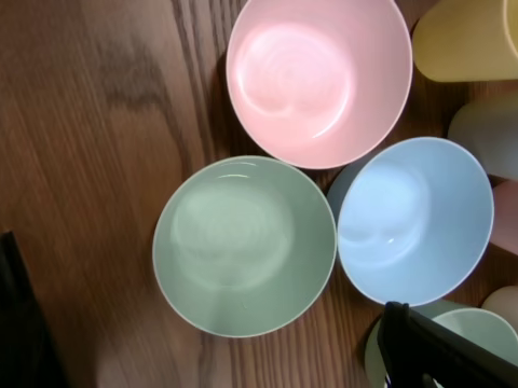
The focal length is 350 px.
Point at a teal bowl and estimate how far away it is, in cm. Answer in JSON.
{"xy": [245, 246], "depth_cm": 26.9}
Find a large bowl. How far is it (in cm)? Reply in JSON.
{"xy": [318, 52], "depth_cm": 25.6}
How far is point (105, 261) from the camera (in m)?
0.254
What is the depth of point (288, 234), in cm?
26.9
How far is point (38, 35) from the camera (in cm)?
22.5
